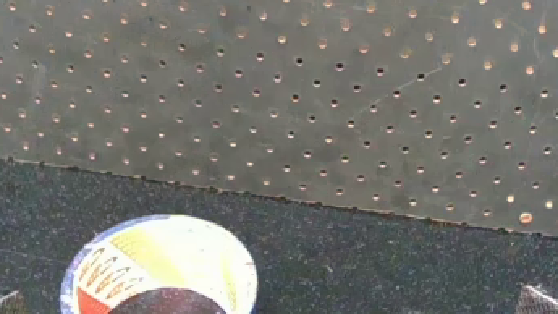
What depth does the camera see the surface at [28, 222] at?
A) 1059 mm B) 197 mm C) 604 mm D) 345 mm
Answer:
D)
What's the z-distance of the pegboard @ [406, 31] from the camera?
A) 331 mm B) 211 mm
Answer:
A)
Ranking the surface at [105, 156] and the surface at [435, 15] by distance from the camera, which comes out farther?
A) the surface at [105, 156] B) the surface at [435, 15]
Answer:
A)
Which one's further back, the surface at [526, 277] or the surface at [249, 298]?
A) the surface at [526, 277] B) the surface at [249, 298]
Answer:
A)
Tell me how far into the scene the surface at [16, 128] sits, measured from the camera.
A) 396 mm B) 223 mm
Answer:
A)
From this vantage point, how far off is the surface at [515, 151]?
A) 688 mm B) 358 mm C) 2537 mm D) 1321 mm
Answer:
B)
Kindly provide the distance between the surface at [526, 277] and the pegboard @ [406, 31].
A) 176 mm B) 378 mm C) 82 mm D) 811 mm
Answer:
A)
